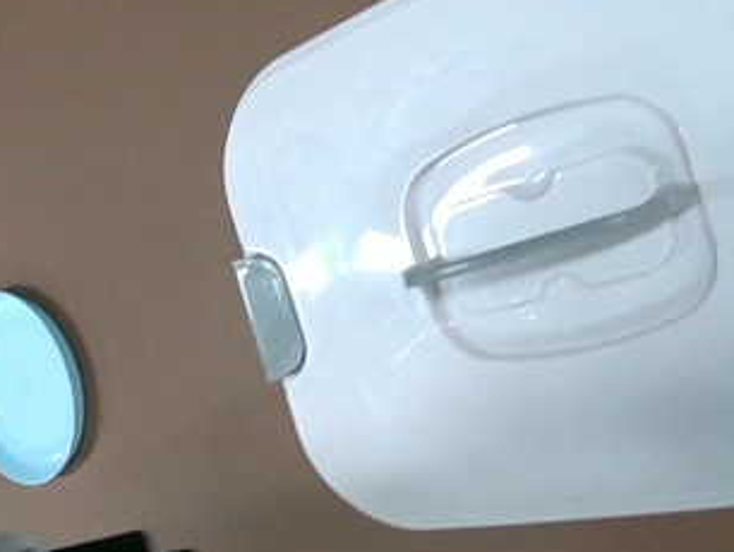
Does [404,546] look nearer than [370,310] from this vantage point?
No

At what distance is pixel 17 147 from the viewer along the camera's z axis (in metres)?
0.806

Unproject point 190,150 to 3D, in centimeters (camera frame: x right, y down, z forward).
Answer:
(-13.3, -9.5, 69.2)

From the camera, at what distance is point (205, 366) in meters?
0.722

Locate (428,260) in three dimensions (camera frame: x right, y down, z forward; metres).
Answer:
(0.027, -0.007, 0.421)

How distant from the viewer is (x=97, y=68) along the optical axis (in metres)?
0.731

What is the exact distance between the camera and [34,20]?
2.507 ft

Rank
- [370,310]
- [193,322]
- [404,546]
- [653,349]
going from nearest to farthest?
[653,349] < [370,310] < [404,546] < [193,322]

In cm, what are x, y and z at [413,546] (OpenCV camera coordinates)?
(3.1, 18.4, 63.8)

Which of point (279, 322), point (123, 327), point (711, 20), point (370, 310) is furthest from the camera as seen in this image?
point (123, 327)

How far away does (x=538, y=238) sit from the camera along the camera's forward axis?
390 mm

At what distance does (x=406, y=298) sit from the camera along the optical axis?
43.1 centimetres

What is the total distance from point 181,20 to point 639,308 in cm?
43.6

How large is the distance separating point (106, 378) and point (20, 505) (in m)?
0.212

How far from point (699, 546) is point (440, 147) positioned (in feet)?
0.943

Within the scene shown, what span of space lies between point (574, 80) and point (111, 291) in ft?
1.656

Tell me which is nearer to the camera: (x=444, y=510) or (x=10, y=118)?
(x=444, y=510)

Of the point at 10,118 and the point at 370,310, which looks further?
the point at 10,118

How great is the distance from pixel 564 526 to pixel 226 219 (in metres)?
0.315

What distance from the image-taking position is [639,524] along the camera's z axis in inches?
21.58

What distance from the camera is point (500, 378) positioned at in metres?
0.413

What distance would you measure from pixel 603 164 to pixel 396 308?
0.118 m

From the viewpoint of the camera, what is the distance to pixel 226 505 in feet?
2.409
